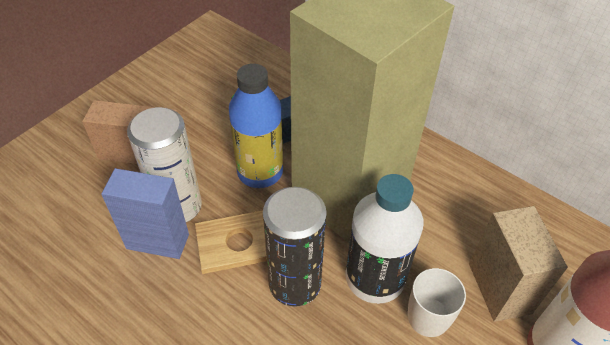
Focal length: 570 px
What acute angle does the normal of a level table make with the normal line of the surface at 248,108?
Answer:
approximately 65 deg
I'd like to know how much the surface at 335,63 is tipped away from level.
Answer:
approximately 90 deg
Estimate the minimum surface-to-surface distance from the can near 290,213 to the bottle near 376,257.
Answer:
approximately 2.6 centimeters
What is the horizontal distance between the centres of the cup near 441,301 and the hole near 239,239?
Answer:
approximately 20.7 centimeters
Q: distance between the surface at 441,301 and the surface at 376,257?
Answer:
approximately 11.0 centimeters
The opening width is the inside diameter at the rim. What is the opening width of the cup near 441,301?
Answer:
approximately 4.5 centimeters
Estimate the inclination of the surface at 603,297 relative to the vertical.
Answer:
approximately 26 deg
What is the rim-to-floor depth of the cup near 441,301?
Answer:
approximately 5.2 centimeters
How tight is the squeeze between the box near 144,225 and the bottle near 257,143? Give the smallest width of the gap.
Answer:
approximately 8.8 centimeters
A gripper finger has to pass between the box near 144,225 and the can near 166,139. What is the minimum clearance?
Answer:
approximately 0.6 centimeters
